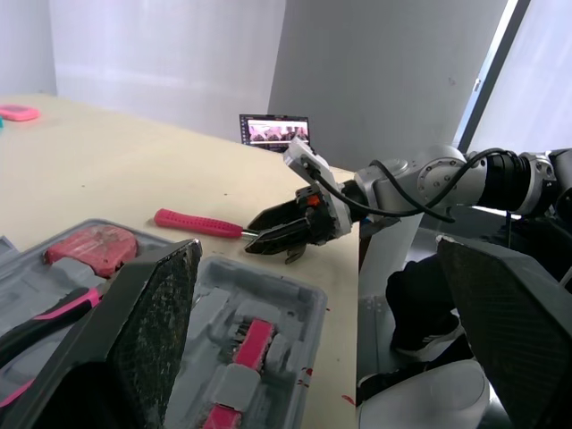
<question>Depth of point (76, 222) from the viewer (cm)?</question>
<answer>The camera is 35.9 centimetres from point (76, 222).</answer>
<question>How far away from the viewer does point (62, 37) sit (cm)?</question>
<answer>85.9 centimetres.</answer>
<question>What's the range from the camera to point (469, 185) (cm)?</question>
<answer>34.2 centimetres or so.</answer>
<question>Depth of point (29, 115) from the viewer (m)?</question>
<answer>I'd estimate 0.618 metres.</answer>
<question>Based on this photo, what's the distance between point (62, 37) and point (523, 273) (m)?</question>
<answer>I get 1.090 metres.</answer>
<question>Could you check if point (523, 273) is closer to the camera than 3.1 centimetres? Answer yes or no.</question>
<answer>no</answer>
